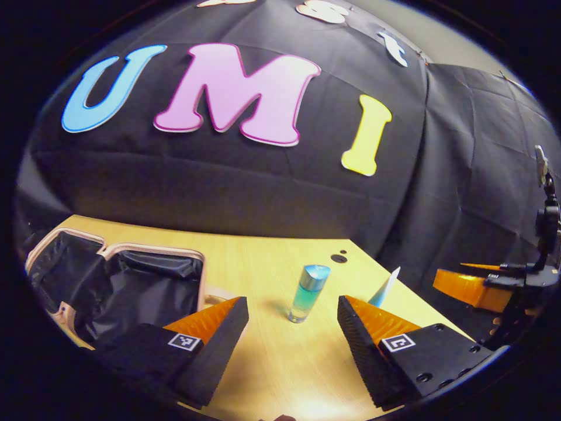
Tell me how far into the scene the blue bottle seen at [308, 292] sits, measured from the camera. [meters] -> 0.245m.
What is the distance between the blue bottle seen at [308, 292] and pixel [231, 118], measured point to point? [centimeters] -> 42.9cm.
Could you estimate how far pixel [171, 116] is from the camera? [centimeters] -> 32.7cm.
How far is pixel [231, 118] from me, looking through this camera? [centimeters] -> 37.7cm.
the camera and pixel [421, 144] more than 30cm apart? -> Yes.
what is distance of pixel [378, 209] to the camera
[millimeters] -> 642mm.
